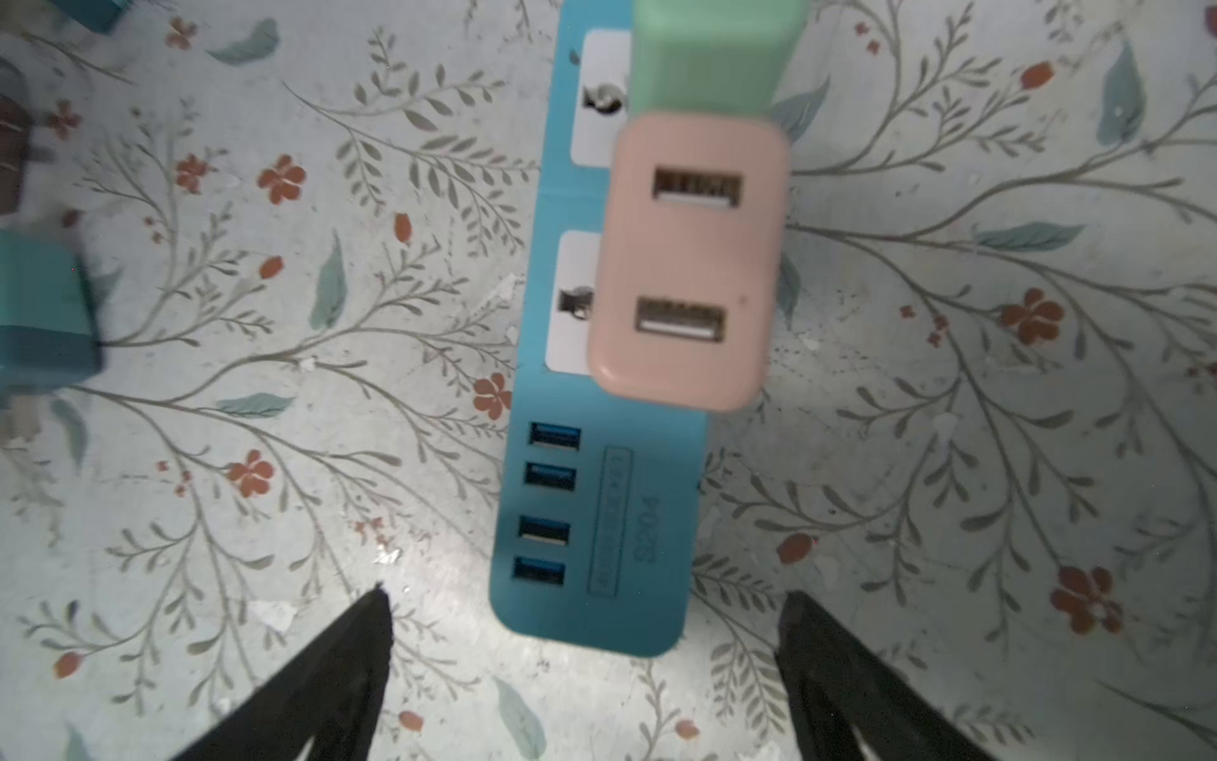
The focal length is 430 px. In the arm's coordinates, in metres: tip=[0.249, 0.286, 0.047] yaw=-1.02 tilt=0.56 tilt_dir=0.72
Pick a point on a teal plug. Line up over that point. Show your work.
Teal plug: pixel (712, 54)
Spot straight below the gripper: (584, 598)
Error right in the image ≈ 0.024 m
Error up in the image ≈ 0.093 m
Image right, in the arm's axes = (cos(yaw), sin(yaw)) = (cos(-1.02), sin(-1.02)) = (0.523, -0.852)
Image up, in the arm's axes = (-sin(yaw), cos(yaw)) = (0.852, 0.523)
Move = error right · image right + error up · image up = 0.024 · (0.523, -0.852) + 0.093 · (0.852, 0.523) = (0.092, 0.028) m
New position = tip + move = (0.249, 0.286) + (0.092, 0.028) = (0.341, 0.314) m
Distance to move = √(0.092² + 0.028²) = 0.096 m
Lined up before moving (within 0.02 m)? 0.096 ≥ 0.02, so no
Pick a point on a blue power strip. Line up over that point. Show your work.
Blue power strip: pixel (602, 468)
Spot straight below the gripper: (584, 598)
Error right in the image ≈ 0.005 m
Error up in the image ≈ 0.029 m
Image right, in the arm's axes = (cos(yaw), sin(yaw)) = (cos(-1.02), sin(-1.02)) = (0.523, -0.852)
Image up, in the arm's axes = (-sin(yaw), cos(yaw)) = (0.852, 0.523)
Move = error right · image right + error up · image up = 0.005 · (0.523, -0.852) + 0.029 · (0.852, 0.523) = (0.027, 0.011) m
New position = tip + move = (0.249, 0.286) + (0.027, 0.011) = (0.276, 0.297) m
Distance to move = √(0.027² + 0.011²) = 0.029 m
Lined up before moving (within 0.02 m)? 0.029 ≥ 0.02, so no
